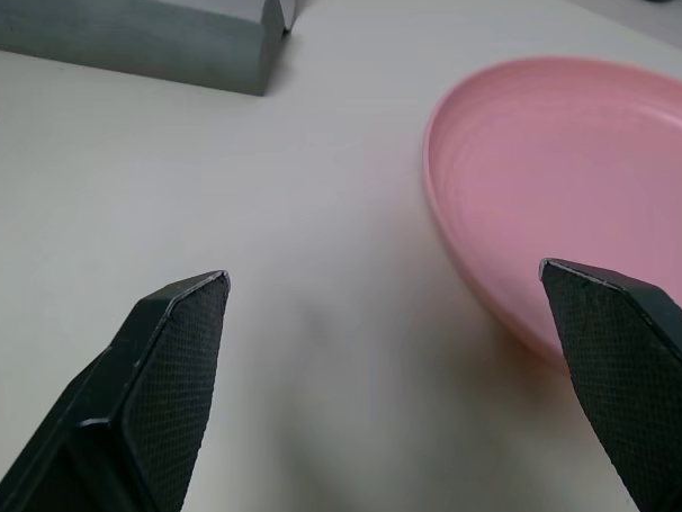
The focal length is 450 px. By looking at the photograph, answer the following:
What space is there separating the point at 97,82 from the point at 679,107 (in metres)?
0.308

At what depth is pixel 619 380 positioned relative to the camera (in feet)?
0.242

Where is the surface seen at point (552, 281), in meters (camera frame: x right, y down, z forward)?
(0.046, 0.006, 0.097)

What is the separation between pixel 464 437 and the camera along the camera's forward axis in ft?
0.443

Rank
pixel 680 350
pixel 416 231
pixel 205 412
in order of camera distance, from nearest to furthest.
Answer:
pixel 680 350 → pixel 205 412 → pixel 416 231

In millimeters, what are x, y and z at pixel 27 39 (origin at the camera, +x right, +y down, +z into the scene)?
(-152, -105, 213)

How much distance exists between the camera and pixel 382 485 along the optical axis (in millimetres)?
127

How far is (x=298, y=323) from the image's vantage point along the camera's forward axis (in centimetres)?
15.2

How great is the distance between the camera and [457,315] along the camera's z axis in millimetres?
162

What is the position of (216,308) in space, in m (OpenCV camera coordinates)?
(-0.026, 0.011, 0.094)

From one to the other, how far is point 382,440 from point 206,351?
0.235 ft

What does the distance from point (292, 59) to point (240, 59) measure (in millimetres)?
49

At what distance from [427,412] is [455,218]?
80 millimetres

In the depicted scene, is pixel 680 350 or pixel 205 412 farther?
pixel 205 412

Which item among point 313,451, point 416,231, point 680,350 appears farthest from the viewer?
point 416,231

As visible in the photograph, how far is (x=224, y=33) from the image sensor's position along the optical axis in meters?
0.206

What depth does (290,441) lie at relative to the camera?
0.129m

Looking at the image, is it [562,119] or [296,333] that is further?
[562,119]

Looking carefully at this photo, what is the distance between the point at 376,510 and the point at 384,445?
1.8 centimetres

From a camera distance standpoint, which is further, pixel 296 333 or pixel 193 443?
pixel 296 333

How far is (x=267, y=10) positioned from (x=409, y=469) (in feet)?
0.692

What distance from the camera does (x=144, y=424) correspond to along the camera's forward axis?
62mm

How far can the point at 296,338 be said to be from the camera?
0.149 metres
